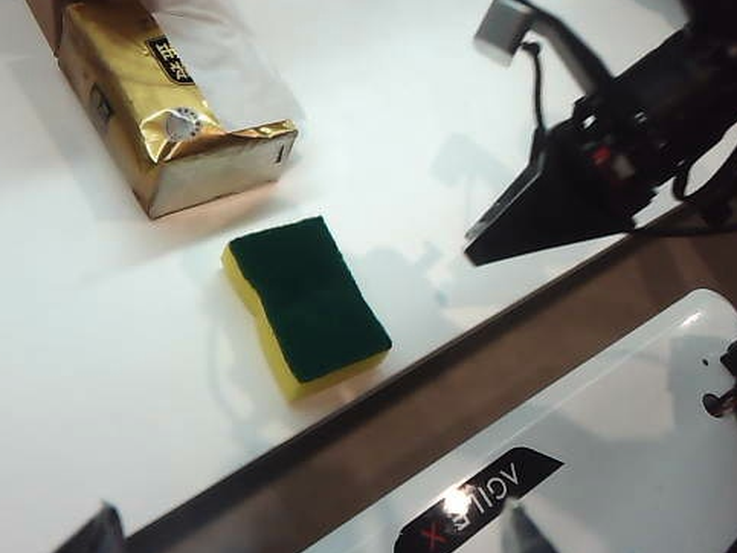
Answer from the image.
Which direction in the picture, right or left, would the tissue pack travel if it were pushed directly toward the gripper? right
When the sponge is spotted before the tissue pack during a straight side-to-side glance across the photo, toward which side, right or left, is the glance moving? left
